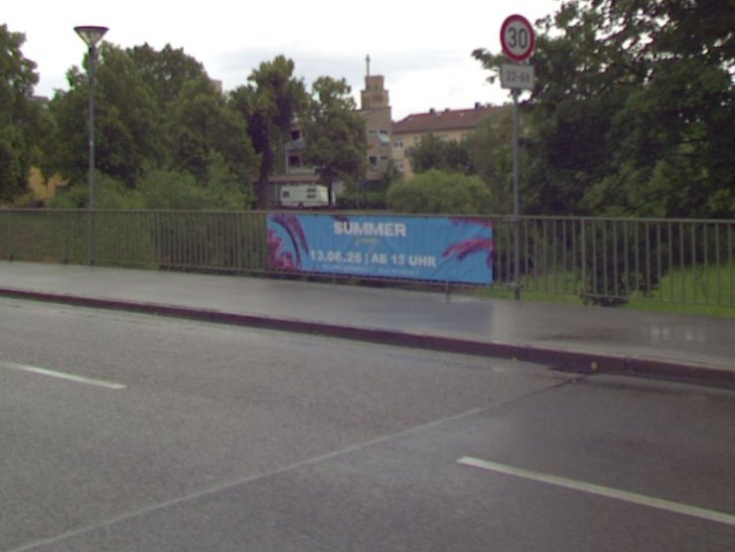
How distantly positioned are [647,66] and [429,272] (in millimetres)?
8924

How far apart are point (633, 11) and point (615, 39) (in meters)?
2.51

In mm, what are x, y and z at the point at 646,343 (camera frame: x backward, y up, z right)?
(-11259, -699, 3085)

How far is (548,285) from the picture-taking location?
1206 centimetres

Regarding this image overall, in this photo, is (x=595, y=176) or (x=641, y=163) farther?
(x=595, y=176)

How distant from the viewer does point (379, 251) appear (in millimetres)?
13689

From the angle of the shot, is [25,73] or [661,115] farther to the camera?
[25,73]

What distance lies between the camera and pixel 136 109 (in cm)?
6836

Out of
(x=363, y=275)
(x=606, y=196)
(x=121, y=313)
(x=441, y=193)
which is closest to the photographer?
(x=121, y=313)

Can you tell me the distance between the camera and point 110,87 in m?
67.3

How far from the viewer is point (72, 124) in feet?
217

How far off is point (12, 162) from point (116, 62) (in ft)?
44.7

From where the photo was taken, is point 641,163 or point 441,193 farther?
point 441,193

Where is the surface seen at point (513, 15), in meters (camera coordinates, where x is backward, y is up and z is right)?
(-12.05, 3.13, 1.80)

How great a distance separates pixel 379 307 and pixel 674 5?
39.6ft

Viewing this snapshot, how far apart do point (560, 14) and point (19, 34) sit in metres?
46.8

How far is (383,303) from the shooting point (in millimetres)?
11985

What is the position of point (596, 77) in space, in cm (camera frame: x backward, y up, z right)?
(-1894, 373, 442)

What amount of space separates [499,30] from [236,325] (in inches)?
183

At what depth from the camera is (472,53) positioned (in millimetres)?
20712

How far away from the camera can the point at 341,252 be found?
14121mm

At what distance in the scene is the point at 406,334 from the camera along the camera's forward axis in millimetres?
13400

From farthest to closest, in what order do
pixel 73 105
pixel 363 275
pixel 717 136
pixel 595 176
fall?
pixel 73 105 > pixel 595 176 > pixel 717 136 > pixel 363 275
